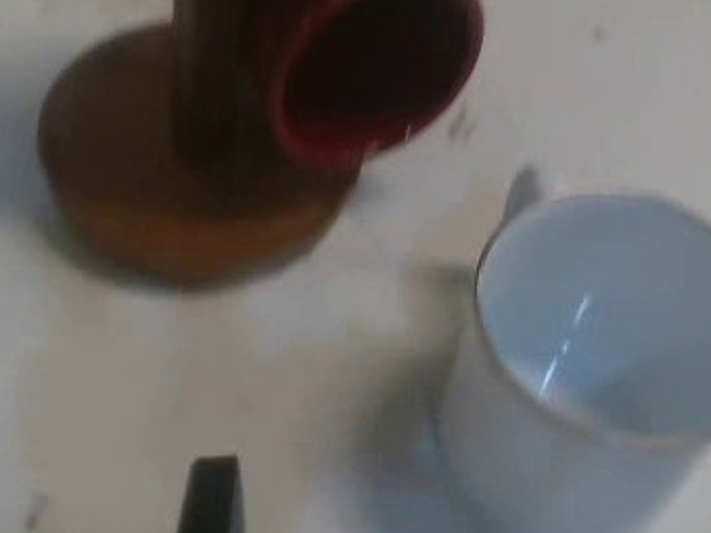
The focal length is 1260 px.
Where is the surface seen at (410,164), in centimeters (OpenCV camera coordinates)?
(2.6, -4.9, 60.3)

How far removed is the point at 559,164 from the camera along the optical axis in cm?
61.6

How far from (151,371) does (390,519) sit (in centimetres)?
11.5

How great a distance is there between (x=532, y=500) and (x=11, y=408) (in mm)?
207

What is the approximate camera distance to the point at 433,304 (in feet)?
1.832

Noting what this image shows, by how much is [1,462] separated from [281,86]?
0.183 m

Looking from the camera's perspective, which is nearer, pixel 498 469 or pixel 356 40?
pixel 498 469

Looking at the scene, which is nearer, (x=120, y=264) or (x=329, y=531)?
(x=329, y=531)

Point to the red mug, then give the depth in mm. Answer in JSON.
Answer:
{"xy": [373, 42], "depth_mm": 567}

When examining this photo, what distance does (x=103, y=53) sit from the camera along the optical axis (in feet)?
1.941

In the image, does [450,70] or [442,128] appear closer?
[450,70]

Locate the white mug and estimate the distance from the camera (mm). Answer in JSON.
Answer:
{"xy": [615, 362], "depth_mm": 537}

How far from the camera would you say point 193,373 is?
52.1cm

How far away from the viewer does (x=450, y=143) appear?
0.614 metres

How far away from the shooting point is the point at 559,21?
67.3 centimetres

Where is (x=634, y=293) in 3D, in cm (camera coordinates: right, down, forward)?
(11.0, 1.1, 50.7)

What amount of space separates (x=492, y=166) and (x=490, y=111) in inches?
1.39

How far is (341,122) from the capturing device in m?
0.551

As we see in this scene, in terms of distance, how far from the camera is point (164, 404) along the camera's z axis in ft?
1.675
